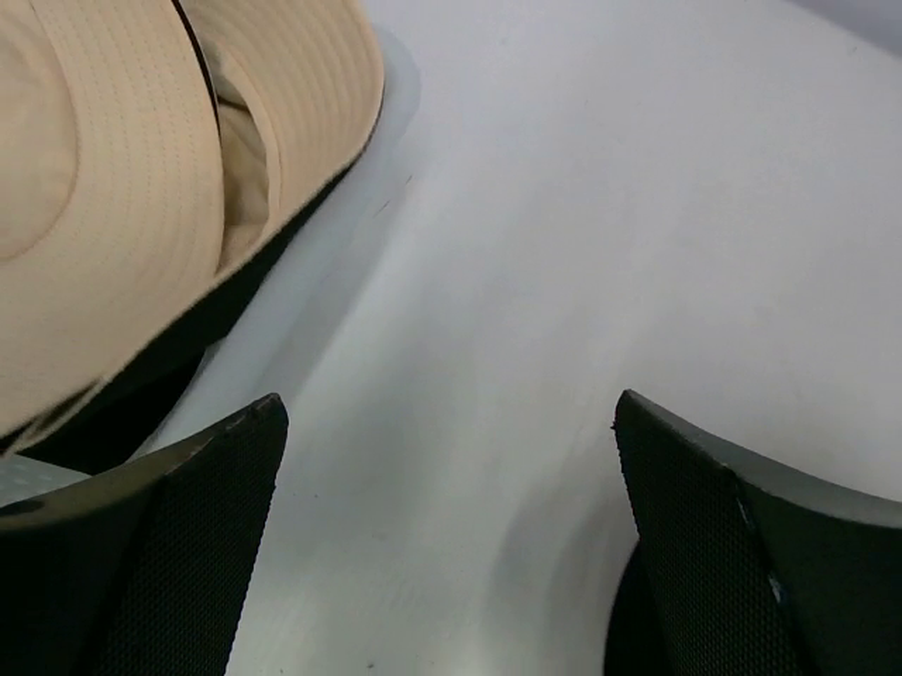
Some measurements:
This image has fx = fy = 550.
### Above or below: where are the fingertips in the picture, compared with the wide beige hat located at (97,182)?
The fingertips appear below the wide beige hat located at (97,182) in the picture.

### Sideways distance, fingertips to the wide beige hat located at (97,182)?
I'd say 0.157 meters to the left.

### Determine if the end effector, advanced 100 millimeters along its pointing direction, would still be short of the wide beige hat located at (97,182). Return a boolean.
True

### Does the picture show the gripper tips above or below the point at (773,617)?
In the picture, the gripper tips are above the point at (773,617).

